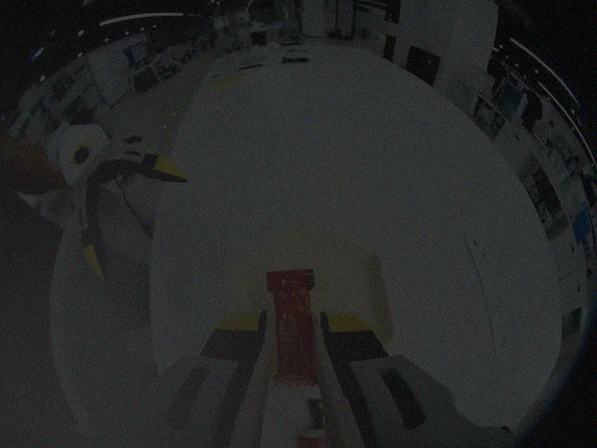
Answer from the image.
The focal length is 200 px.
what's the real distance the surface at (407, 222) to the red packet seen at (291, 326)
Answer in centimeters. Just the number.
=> 27.2
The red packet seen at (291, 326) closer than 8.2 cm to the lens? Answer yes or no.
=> No.
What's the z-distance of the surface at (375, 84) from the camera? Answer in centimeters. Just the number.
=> 60.1
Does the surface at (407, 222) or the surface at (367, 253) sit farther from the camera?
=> surface at (407, 222)
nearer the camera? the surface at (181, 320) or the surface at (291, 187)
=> surface at (181, 320)
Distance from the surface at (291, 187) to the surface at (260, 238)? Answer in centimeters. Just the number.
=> 10.7
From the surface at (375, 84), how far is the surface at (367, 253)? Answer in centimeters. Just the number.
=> 74.0
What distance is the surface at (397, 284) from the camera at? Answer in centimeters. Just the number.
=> 25.3
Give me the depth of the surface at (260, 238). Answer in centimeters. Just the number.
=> 29.4
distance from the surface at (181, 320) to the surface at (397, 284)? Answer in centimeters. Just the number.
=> 32.3
